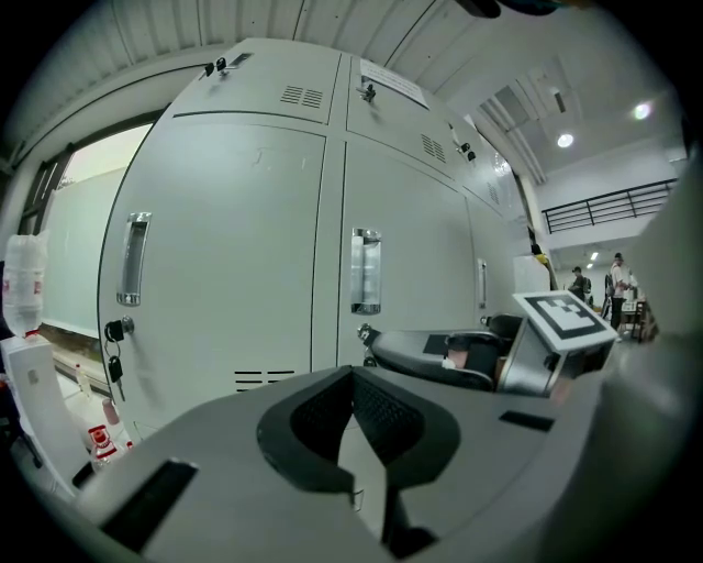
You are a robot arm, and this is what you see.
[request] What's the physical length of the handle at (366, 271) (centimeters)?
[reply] 11.1
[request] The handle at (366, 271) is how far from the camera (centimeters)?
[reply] 21.0
